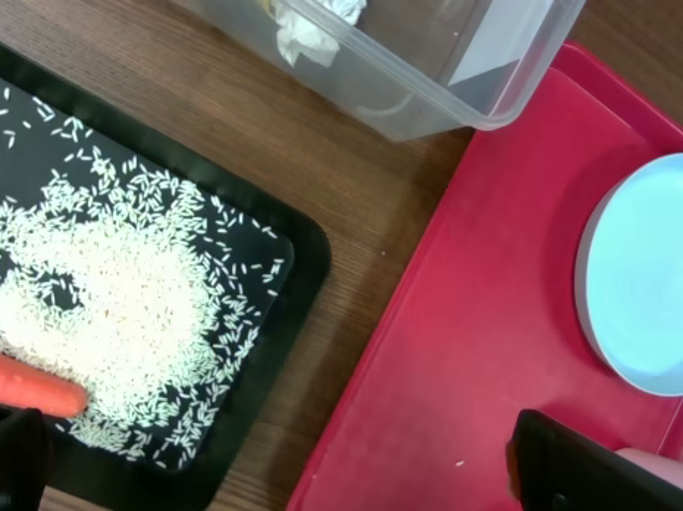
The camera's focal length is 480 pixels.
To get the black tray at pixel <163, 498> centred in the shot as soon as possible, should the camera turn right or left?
left
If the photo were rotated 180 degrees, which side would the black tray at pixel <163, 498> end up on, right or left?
right
